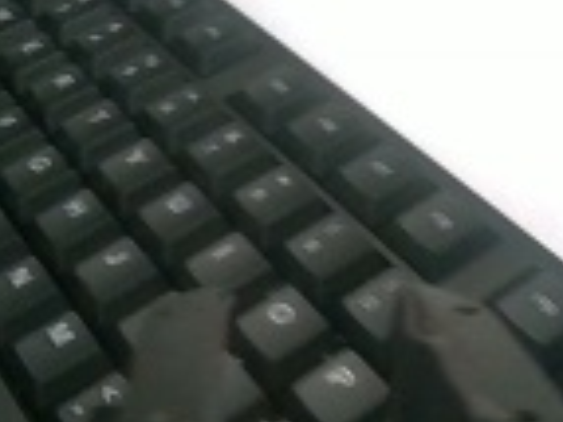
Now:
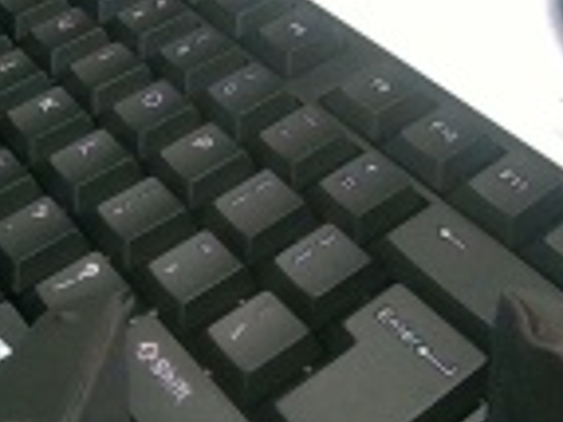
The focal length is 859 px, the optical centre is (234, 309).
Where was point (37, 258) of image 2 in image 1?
out of view
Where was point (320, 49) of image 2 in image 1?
[468, 246]
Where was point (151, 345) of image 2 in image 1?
out of view
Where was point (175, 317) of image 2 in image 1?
out of view
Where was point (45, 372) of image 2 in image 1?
on the gripper
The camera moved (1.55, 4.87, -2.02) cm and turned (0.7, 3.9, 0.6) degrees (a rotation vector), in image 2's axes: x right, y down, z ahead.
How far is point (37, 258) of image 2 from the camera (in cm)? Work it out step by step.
Match in image 1: out of view, so can't triangulate
Depth by eye ≈ 16.3 cm
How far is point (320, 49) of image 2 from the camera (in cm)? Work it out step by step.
Match in image 1: (468, 246)
Lens distortion: small
Corrected for the turn = (468, 246) rotated by (-0.7, -3.9, -0.6) degrees = (405, 255)
Shift in y = 255 - 49 = 206 px
Pixels from centre = 255 - 309 = -54 px
Depth = (focal length · move down - pixels from centre · move ahead) / shift = (859 · 4.87 - (-54) · (-2.02)) / 206 = (4183.33 - 109.08) / 206 = 4074.25 / 206 = 19.8 cm
